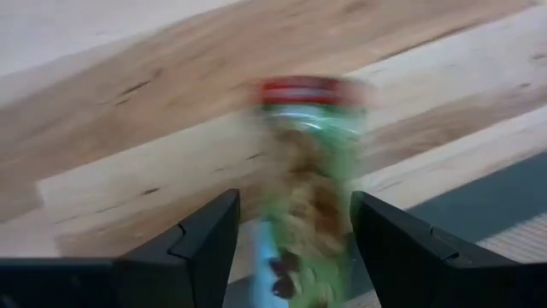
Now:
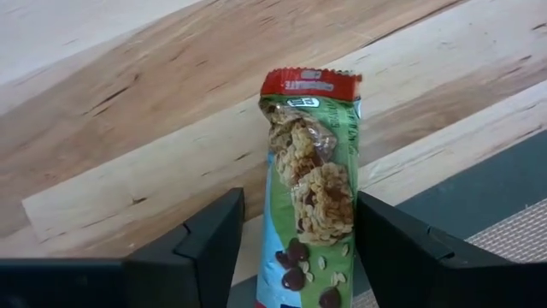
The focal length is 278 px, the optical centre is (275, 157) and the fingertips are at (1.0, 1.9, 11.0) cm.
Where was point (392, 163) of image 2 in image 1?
[395, 174]
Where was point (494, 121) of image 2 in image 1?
[493, 140]
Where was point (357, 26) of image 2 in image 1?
[372, 42]
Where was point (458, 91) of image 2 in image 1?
[460, 110]
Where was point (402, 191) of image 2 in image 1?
[403, 200]
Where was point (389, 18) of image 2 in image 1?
[401, 37]
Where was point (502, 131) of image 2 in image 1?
[500, 150]
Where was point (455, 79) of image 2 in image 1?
[458, 100]
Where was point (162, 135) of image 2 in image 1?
[178, 129]
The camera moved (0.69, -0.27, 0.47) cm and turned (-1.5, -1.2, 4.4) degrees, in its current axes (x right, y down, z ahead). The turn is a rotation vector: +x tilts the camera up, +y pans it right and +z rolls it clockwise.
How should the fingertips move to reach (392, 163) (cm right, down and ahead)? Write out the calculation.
Same point in image 1: (395, 174)
Lens distortion: small
Corrected for the turn = (395, 174) rotated by (1.5, 1.2, -4.4) degrees = (403, 157)
Shift in x = 403 − 392 = 11 px
Pixels from centre = 403 − 275 = 128 px
Depth = (focal length × move right − pixels from centre × move ahead) ÷ shift = (278 × 0.69 − 128 × 0.47) ÷ 11 = (191.82 − 60.16) ÷ 11 = 131.66 ÷ 11 = 12.0 cm
Right of the camera = (x − centre x) × depth ÷ focal length = (392 − 275) × 12.0 ÷ 278 = 5.1 cm
Down from the camera = (y − centre y) × depth ÷ focal length = (163 − 157) × 12.0 ÷ 278 = 0.3 cm
From the fingertips = (right, down, depth) − fingertips = (5.1, 0.3, 12.0) − (1.0, 1.9, 11.0) = (4.1, -1.6, 1.0) cm
If I closed now, would that point be between the fingertips? no
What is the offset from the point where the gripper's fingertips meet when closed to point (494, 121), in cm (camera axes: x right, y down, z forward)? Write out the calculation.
Same point in image 1: (493, 140)
Lens distortion: small
Corrected for the turn = (493, 140) rotated by (1.5, 1.2, -4.4) degrees = (501, 115)
Shift in x = 501 − 494 = 7 px, too small to triangulate
Depth ≈ 12.2 cm
Right of the camera = (x − centre x) × depth ÷ focal length = (494 − 275) × 12.2 ÷ 278 = 9.6 cm
Down from the camera = (y − centre y) × depth ÷ focal length = (121 − 157) × 12.2 ÷ 278 = -1.6 cm
From the fingertips = (right, down, depth) − fingertips = (9.6, -1.6, 12.2) − (1.0, 1.9, 11.0) = (8.6, -3.5, 1.2) cm
If I closed now, would that point be between the fingertips? no
